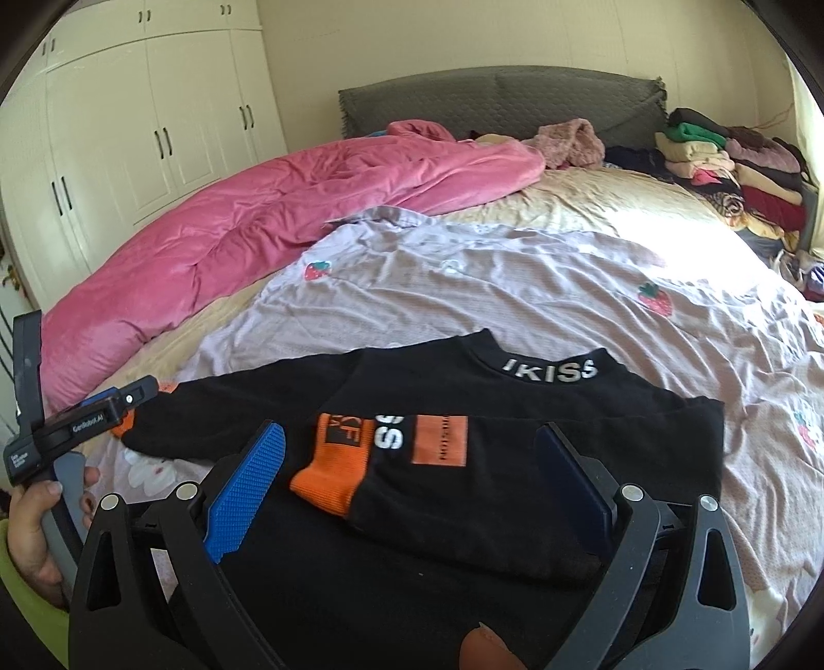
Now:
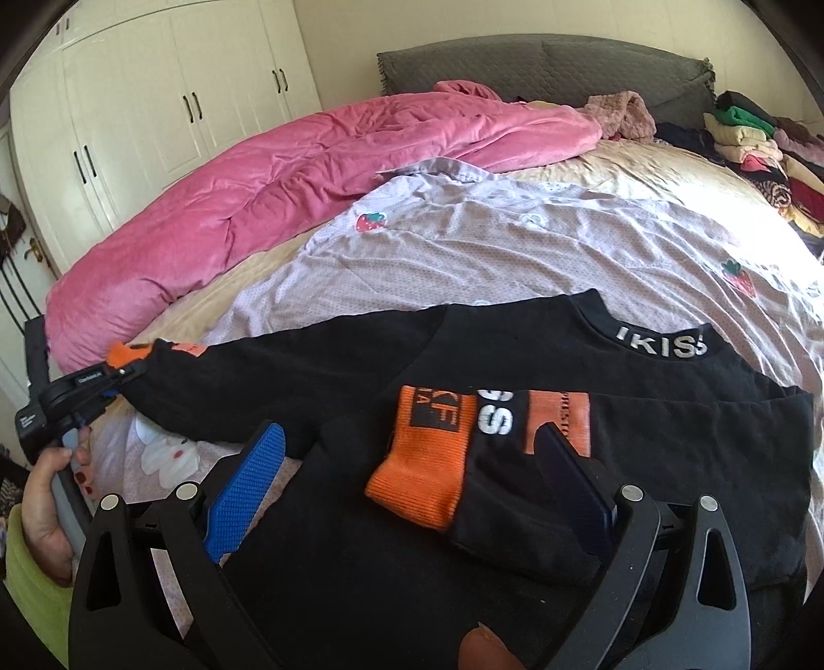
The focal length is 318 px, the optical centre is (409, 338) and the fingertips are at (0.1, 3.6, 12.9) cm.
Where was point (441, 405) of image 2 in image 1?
[347, 427]
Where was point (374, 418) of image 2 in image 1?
[303, 437]
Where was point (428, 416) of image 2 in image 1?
[338, 435]
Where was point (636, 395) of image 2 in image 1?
[514, 415]
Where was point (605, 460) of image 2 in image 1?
[477, 468]
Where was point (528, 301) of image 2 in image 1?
[427, 343]
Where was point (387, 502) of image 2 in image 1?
[305, 495]
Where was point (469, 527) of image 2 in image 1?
[362, 514]
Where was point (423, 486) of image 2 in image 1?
[330, 484]
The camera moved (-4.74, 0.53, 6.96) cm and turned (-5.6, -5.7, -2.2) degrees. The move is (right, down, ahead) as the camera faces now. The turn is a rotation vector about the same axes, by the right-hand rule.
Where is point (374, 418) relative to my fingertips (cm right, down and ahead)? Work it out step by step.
Match in image 1: (303, 437)
Lens distortion: too large to triangulate
Depth by eye ≈ 20.6 cm
Right of the camera = (x − centre x) × depth / focal length = (374 − 409) × 20.6 / 318 = -2.3 cm
Down from the camera = (y − centre y) × depth / focal length = (418 − 338) × 20.6 / 318 = 5.2 cm
From the fingertips = (right, down, depth) − fingertips = (-2.3, 5.2, 20.6) − (0.1, 3.6, 12.9) = (-2.4, 1.6, 7.7) cm
Between the fingers? no
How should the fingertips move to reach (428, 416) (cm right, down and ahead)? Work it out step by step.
Match in image 1: (338, 435)
Lens distortion: too large to triangulate
Depth by eye ≈ 18.9 cm
Right of the camera = (x − centre x) × depth / focal length = (428 − 409) × 18.9 / 318 = 1.1 cm
Down from the camera = (y − centre y) × depth / focal length = (416 − 338) × 18.9 / 318 = 4.6 cm
From the fingertips = (right, down, depth) − fingertips = (1.1, 4.6, 18.9) − (0.1, 3.6, 12.9) = (1.0, 1.0, 6.0) cm
Between the fingers? no
